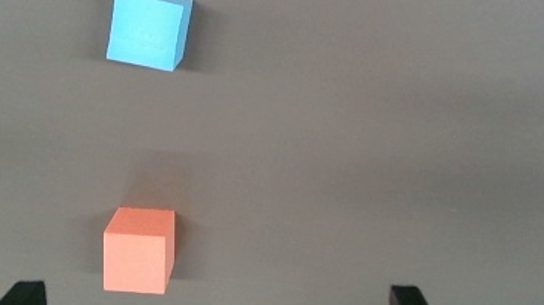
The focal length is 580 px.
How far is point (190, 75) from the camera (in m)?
0.580
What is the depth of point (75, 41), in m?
0.573
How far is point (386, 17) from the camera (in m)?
0.565
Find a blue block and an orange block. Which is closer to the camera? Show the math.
Blue block: at (149, 20), depth ≈ 50.9 cm
Orange block: at (140, 235), depth ≈ 56.1 cm
Compare the depths: 50.9 < 56.1
Closer: blue block
